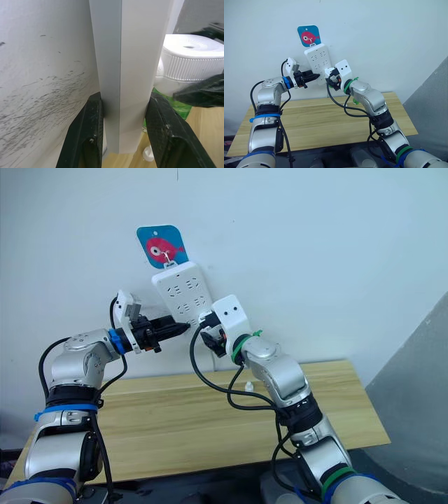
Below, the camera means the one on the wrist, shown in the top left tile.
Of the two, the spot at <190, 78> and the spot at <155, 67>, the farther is the spot at <190, 78>.
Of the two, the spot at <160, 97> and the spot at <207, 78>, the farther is the spot at <207, 78>.
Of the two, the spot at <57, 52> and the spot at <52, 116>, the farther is the spot at <52, 116>.
